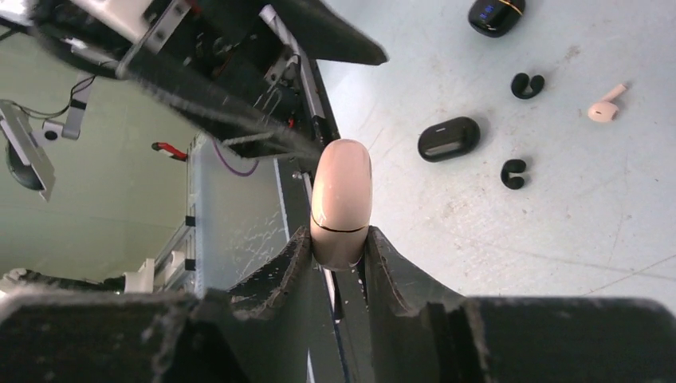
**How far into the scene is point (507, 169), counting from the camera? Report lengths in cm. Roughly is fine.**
Approximately 30 centimeters

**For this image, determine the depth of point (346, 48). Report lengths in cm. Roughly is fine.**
Approximately 23 centimeters

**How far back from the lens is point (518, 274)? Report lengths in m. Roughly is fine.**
Approximately 0.28 meters

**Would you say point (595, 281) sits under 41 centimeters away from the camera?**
Yes

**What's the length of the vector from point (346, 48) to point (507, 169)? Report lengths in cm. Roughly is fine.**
Approximately 18 centimeters

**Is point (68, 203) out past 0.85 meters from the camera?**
Yes

